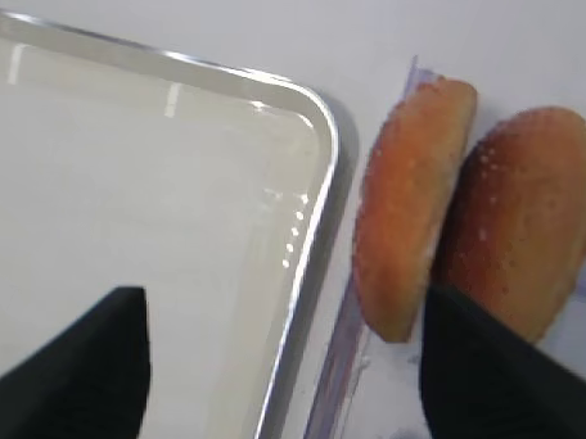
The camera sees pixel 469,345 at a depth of ten centimetres.
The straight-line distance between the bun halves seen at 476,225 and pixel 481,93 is ten centimetres.
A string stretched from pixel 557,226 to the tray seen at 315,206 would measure twelve centimetres.
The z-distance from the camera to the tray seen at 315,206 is twenty-nine centimetres.
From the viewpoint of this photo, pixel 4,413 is eight centimetres away.
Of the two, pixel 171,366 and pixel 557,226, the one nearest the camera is pixel 557,226.
